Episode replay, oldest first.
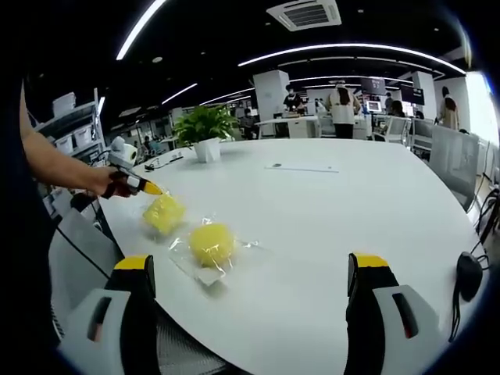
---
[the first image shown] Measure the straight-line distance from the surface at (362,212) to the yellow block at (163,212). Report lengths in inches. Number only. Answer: 18.6
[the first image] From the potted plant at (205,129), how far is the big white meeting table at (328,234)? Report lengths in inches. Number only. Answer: 30.9
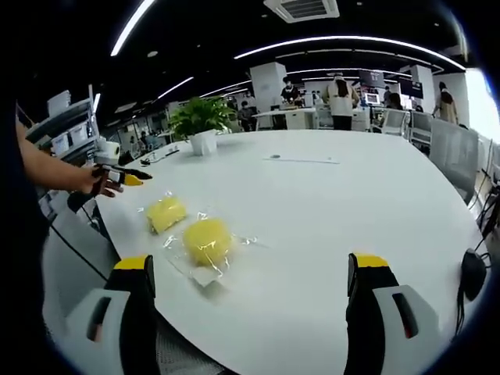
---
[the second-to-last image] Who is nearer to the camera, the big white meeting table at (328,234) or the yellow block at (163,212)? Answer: big white meeting table
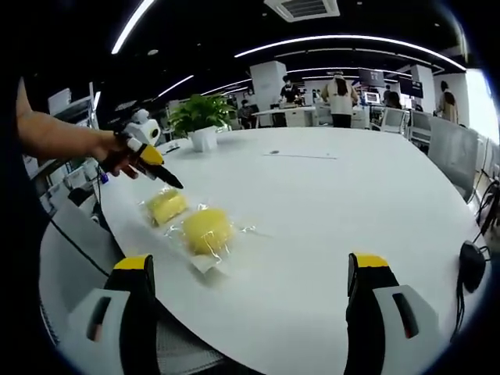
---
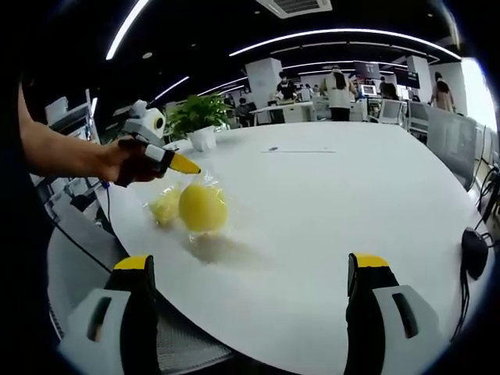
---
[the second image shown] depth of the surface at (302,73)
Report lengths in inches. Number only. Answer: 200.3
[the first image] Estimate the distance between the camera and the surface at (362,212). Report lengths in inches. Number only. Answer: 12.1
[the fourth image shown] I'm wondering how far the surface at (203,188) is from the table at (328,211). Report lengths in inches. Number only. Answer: 8.8
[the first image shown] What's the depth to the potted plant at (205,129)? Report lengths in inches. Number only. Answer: 32.8
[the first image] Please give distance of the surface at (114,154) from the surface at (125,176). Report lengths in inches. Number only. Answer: 2.8
